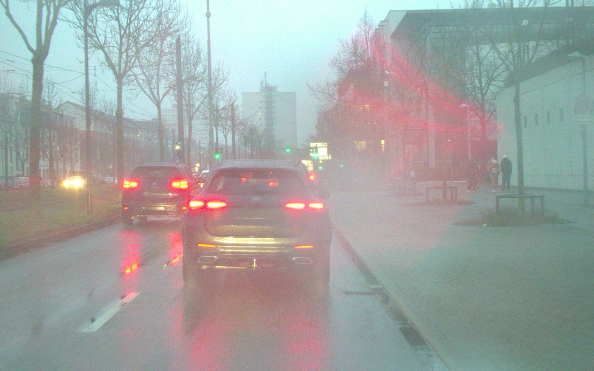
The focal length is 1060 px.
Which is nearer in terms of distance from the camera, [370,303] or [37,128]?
[370,303]

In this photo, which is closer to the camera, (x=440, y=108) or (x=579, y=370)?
(x=579, y=370)

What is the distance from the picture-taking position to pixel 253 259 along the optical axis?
40.5 feet

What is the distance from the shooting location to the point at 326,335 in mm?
12275

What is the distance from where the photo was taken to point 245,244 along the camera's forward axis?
12.3 m

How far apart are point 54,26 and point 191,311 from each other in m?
14.3

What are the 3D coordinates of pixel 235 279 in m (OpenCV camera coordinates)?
(-0.69, 1.13, 12.34)

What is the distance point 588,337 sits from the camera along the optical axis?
8951 mm

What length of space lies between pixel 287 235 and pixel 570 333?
4098mm

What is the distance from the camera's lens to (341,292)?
12.3 m

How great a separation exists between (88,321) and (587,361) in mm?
4945

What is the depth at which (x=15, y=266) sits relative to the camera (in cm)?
1578

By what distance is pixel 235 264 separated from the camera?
488 inches

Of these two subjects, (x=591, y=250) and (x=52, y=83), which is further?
(x=52, y=83)

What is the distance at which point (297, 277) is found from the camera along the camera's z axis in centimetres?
1235

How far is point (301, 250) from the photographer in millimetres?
12324

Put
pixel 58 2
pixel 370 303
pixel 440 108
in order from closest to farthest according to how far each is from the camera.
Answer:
pixel 370 303 < pixel 58 2 < pixel 440 108

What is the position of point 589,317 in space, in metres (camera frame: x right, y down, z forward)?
(2.75, 1.27, 9.90)

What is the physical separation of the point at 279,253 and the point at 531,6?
15.1 meters

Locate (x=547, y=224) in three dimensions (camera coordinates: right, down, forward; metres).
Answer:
(5.60, 0.95, 23.53)

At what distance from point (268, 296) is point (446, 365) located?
4508 millimetres

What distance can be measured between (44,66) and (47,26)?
3.08ft

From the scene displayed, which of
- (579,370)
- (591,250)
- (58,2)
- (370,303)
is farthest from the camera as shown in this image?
(58,2)
